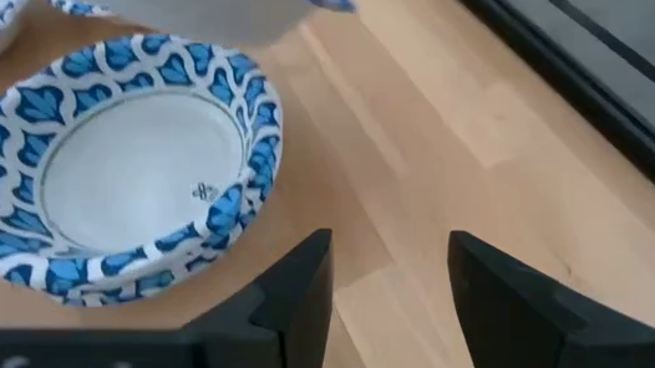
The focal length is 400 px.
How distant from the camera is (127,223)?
0.793 feet

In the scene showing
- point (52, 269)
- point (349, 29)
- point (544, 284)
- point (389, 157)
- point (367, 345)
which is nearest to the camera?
point (544, 284)

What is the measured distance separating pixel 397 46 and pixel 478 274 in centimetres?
29.7

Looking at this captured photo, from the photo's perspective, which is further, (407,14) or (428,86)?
(407,14)

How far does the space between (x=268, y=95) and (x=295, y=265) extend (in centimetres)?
17.1

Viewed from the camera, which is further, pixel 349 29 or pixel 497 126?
pixel 349 29

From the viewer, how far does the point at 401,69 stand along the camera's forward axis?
32.9 cm

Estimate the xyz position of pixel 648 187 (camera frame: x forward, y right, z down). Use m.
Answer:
(0.254, 0.213, 0.002)

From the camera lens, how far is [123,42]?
27.8 cm

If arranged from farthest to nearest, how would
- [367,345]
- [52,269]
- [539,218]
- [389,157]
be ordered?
[389,157] → [539,218] → [367,345] → [52,269]

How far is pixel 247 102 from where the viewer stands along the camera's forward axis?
0.823 feet

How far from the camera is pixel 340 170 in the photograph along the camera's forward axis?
0.279 metres

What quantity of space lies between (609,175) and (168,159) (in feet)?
0.962

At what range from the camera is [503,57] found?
1.087 feet

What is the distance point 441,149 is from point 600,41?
1.754 metres

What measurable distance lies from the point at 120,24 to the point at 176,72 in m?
0.146

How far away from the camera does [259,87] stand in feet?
0.793

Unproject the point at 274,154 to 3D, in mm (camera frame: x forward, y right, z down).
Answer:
(221, -28, -16)

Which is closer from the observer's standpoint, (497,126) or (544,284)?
(544,284)

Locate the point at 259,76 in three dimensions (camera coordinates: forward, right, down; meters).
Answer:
(0.247, -0.041, -0.065)

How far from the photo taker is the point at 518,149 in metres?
0.277

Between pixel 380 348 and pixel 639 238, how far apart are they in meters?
0.174

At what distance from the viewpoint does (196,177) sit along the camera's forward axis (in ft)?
0.834
